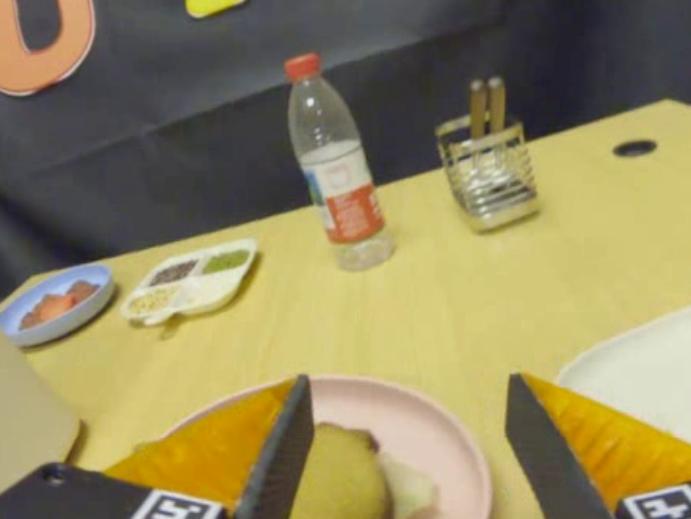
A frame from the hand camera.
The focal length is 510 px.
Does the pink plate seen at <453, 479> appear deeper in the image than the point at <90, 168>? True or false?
false
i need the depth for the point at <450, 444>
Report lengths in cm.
about 24 cm
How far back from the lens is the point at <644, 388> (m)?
about 0.23 m
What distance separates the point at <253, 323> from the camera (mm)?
about 473 mm
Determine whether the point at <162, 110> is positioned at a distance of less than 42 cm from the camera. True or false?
false
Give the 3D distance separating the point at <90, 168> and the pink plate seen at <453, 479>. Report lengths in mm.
about 866 mm
